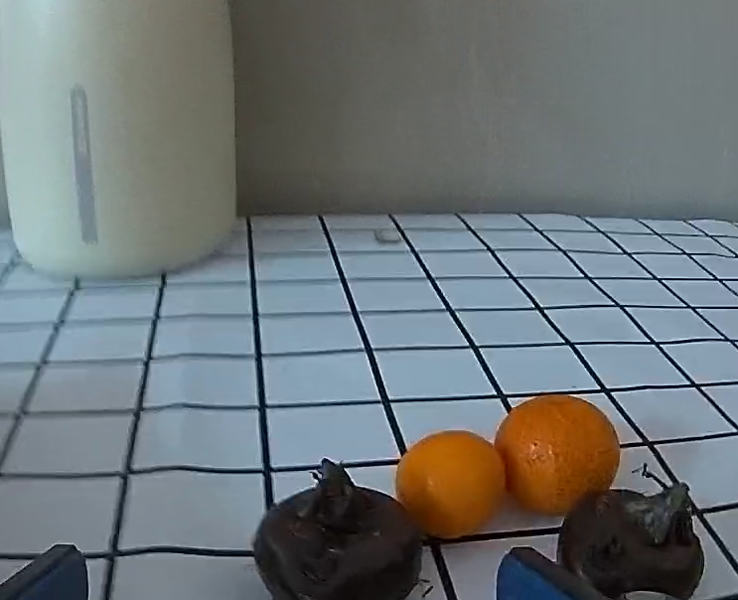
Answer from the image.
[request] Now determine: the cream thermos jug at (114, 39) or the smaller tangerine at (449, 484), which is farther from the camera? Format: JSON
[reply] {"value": "cream thermos jug"}
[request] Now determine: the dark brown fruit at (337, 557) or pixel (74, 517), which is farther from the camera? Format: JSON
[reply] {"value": "pixel (74, 517)"}
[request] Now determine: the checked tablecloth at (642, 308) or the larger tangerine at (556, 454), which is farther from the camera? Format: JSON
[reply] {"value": "checked tablecloth"}
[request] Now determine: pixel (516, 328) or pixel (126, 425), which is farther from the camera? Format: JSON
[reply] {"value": "pixel (516, 328)"}
